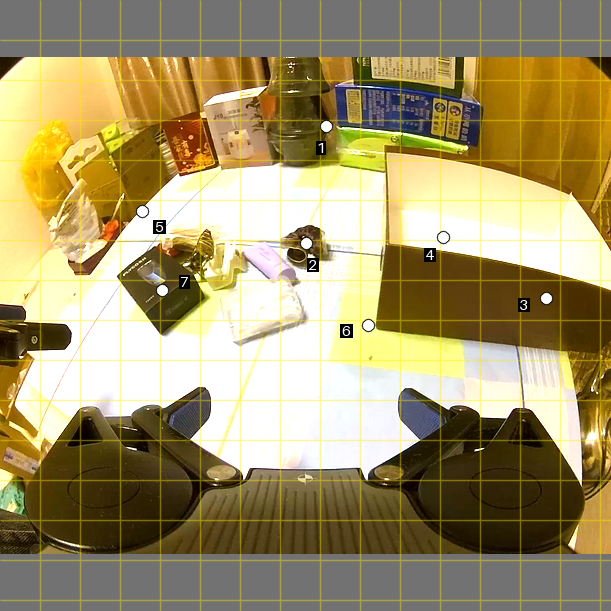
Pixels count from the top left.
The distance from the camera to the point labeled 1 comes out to 49.1cm.
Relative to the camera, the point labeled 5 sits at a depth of 55.0cm.
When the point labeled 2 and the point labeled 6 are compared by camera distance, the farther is the point labeled 2.
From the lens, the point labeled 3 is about 20.0cm away.
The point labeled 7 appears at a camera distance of 31.7cm.
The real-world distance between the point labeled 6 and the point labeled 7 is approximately 24.6cm.
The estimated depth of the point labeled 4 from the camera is 38.3cm.
